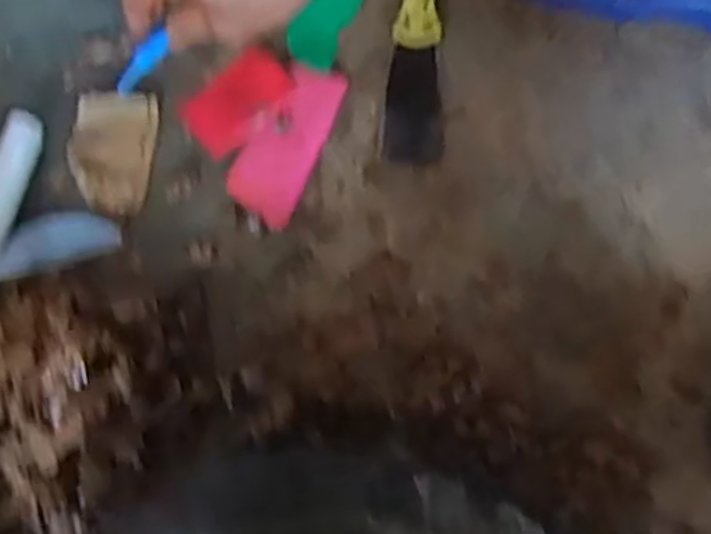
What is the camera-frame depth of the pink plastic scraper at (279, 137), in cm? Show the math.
Edges: (338, 72), (263, 223)
Real size across the view ≈ 11.2 cm
Size in pixels = √((338 − 263)² + (223 − 72)²) = 169 px
Focal length ≈ 780 px
Distance = focal length × real size / size in pixels = 780 × 11.2 / 169 = 51.7 cm
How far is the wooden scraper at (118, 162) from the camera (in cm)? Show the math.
Edges: (113, 91), (113, 216)
Real size across the view ≈ 8.3 cm
Size in pixels = 216 − 91 = 125 px
Distance = focal length × real size / size in pixels = 780 × 8.3 / 125 = 51.8 cm
